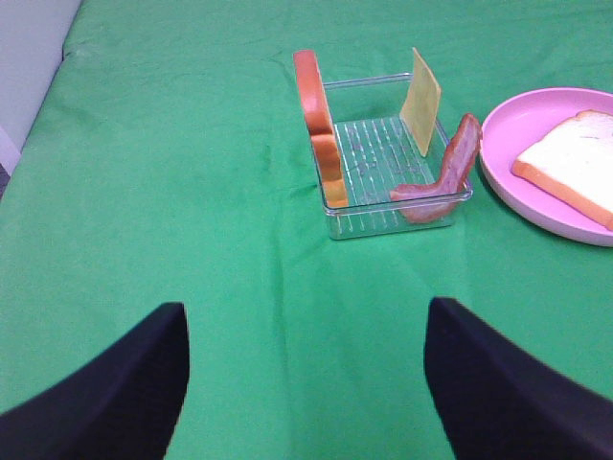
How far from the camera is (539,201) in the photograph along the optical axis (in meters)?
0.457

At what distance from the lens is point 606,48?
2.082 ft

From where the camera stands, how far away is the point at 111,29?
2.383 feet

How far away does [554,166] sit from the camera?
45.7 centimetres

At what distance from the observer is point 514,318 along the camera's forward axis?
38.6 centimetres

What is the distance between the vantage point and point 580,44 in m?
0.643

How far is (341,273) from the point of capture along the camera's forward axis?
421mm

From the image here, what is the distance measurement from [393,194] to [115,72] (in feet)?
1.394

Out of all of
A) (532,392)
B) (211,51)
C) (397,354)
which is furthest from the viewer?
(211,51)

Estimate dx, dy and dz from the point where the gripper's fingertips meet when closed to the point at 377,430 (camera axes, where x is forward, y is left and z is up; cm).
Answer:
(21.4, -5.1, -12.4)

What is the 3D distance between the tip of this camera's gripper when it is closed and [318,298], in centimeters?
28.9

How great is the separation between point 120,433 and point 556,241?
1.441ft

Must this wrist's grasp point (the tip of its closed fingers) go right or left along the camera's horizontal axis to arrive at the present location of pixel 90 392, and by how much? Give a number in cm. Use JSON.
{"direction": "left", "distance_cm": 3.5}

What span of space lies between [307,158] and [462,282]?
8.25 inches

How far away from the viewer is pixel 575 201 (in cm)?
44.6

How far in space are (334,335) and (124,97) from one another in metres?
0.421

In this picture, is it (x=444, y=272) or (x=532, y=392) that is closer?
(x=532, y=392)

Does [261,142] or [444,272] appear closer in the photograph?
[444,272]

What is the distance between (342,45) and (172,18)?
276 millimetres

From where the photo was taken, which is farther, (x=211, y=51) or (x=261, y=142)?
(x=211, y=51)

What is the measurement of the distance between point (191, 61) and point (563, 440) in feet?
2.193

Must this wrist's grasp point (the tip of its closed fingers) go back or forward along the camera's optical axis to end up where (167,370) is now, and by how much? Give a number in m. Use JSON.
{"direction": "back", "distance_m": 0.018}

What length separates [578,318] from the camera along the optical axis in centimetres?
38.4

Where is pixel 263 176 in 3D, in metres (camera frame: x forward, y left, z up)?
(0.505, 0.044, 0.034)

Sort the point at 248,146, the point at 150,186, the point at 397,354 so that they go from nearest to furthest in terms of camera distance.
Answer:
1. the point at 397,354
2. the point at 150,186
3. the point at 248,146

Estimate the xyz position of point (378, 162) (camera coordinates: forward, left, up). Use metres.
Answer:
(0.512, -0.080, 0.050)

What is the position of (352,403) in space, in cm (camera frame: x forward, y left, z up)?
(34.7, -3.5, -14.2)
